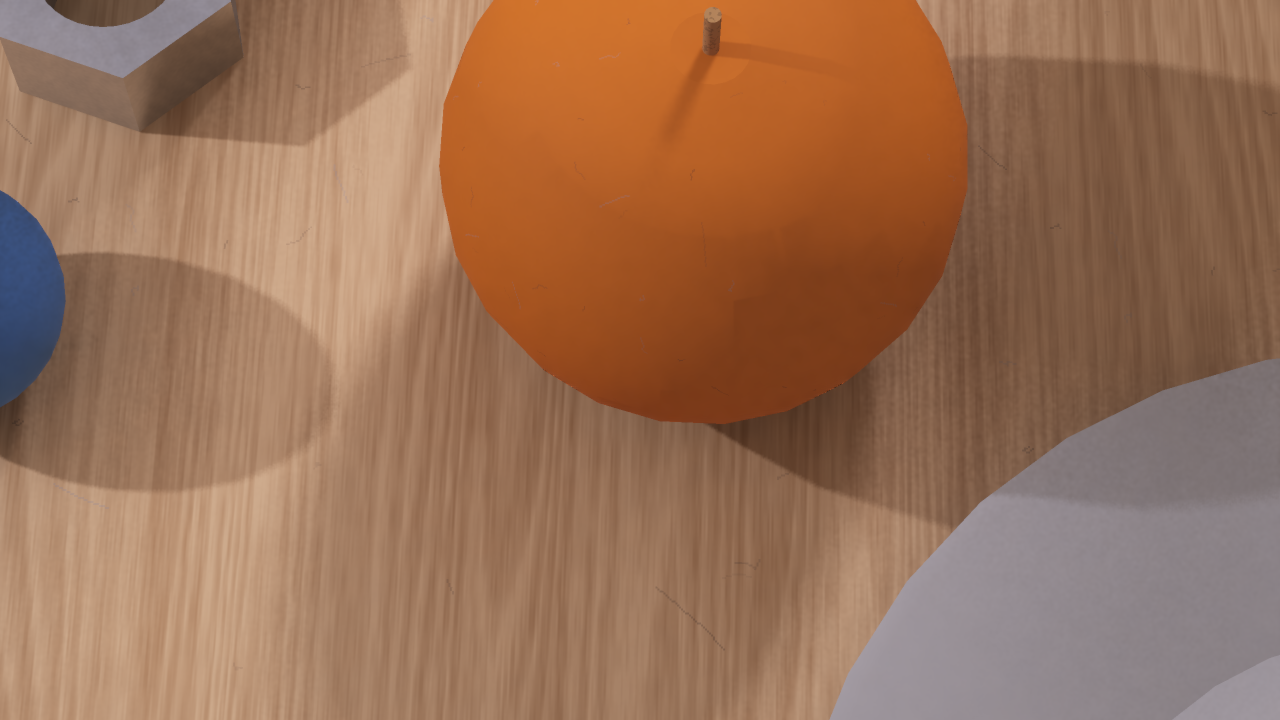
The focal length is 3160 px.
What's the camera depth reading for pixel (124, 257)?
~52.9 centimetres.
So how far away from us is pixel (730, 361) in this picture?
~46.8 centimetres.
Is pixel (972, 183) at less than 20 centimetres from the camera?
No.
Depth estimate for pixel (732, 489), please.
~51.4 centimetres.
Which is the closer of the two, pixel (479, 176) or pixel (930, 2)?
Pixel (479, 176).
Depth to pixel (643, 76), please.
~45.8 centimetres.
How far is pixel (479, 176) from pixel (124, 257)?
~8.5 centimetres.
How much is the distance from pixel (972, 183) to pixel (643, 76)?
~9.6 centimetres.
